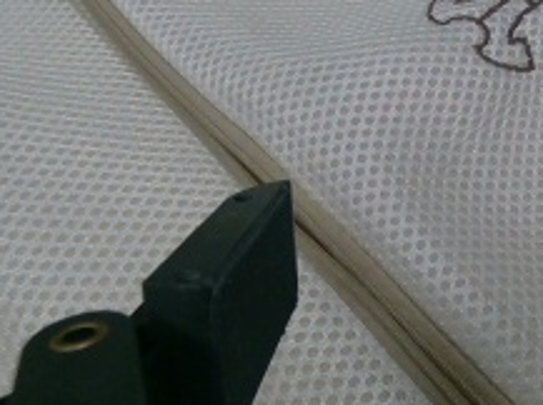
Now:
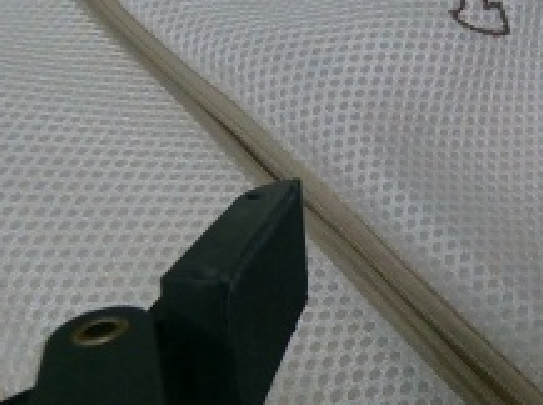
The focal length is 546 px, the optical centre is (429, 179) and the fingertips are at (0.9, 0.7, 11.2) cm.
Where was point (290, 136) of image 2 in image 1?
[308, 174]
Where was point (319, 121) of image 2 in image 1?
[338, 161]
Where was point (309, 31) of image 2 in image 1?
[329, 65]
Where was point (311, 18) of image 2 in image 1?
[332, 51]
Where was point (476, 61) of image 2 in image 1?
[500, 98]
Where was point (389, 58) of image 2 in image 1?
[411, 96]
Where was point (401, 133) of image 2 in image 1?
[423, 175]
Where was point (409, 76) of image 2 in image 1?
[431, 114]
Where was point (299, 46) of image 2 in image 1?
[319, 81]
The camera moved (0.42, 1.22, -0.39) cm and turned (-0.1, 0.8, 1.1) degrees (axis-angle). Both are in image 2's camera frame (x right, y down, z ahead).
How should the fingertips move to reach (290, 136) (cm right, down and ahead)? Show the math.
In image 1: (308, 174)
Lens distortion: small
Without the rotation = (308, 174) rotated by (0.1, -0.8, -1.1) degrees = (300, 175)
Shift in y = 175 - 136 = 39 px
Pixels from centre = 175 - 179 = -4 px
Depth = (focal length * move down - pixels from centre * move ahead) / shift = (546 * 1.22 - (-4) * (-0.39)) / 39 = (666.12 - 1.56) / 39 = 664.56 / 39 = 17.0 cm
Right of the camera = (x - centre x) * depth / focal length = (290 - 429) * 17.0 / 546 = -4.3 cm
Down from the camera = (y - centre y) * depth / focal length = (136 - 179) * 17.0 / 546 = -1.3 cm
Offset = (right, down, depth) - fingertips = (-4.3, -1.3, 17.0) - (0.9, 0.7, 11.2) = (-5.2, -2.0, 5.8) cm
Between the fingers? no
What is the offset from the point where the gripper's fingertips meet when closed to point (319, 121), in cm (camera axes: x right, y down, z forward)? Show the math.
In image 1: (338, 161)
Lens distortion: small
Without the rotation = (338, 161) rotated by (0.1, -0.8, -1.1) degrees = (330, 162)
Shift in y = 162 - 121 = 41 px
Pixels from centre = 162 - 179 = -17 px
Depth = (focal length * move down - pixels from centre * move ahead) / shift = (546 * 1.22 - (-17) * (-0.39)) / 41 = (666.12 - 6.63) / 41 = 659.49 / 41 = 16.1 cm
Right of the camera = (x - centre x) * depth / focal length = (319 - 429) * 16.1 / 546 = -3.2 cm
Down from the camera = (y - centre y) * depth / focal length = (121 - 179) * 16.1 / 546 = -1.7 cm
Offset = (right, down, depth) - fingertips = (-3.2, -1.7, 16.1) - (0.9, 0.7, 11.2) = (-4.1, -2.4, 4.9) cm
Between the fingers? no
